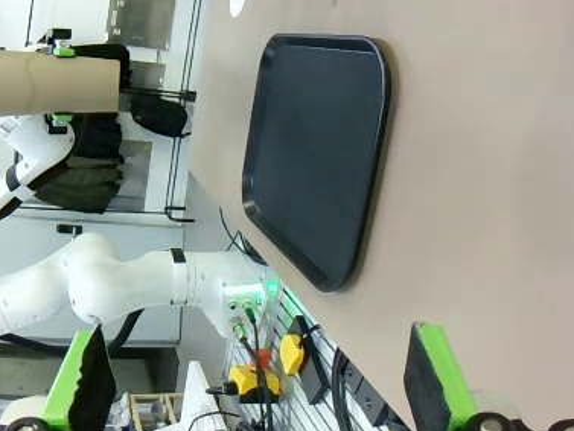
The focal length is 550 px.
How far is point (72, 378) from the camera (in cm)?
11.7
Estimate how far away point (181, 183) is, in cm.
465.5
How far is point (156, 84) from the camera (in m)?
4.38
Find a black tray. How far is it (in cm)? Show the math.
Position in the image: (322, 104)
Edges: (295, 264), (331, 37)
Size in the image = √((331 − 295)² + (264 − 37)²) = 230 px
Physical size ≈ 26.4 cm
Distance = focal length × physical size ÷ size in the image = 550 × 26.4 ÷ 230 = 63.1 cm
